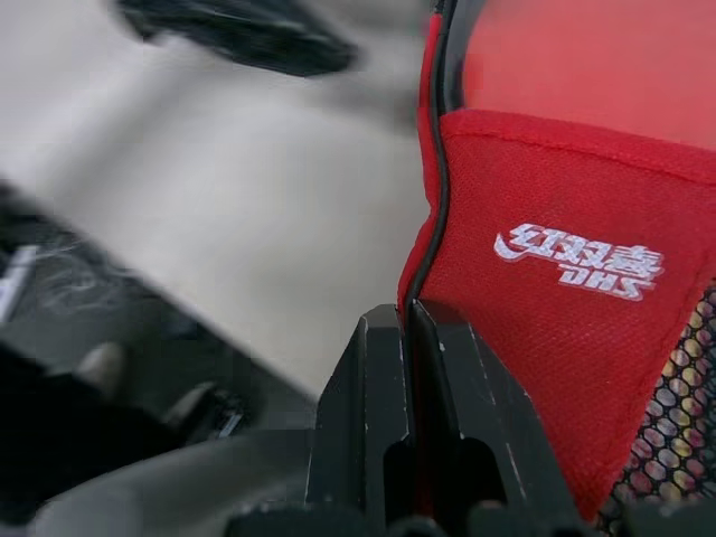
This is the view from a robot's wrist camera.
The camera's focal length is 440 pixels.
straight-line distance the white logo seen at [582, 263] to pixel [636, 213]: 1.9 centimeters
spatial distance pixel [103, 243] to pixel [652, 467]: 21.9 centimeters
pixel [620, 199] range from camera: 10.5 centimeters
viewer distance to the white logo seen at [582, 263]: 10.1 centimeters
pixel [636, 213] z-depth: 10.4 centimeters
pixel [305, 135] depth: 18.9 centimeters
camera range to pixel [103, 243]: 20.3 centimeters
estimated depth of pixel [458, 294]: 10.3 centimeters
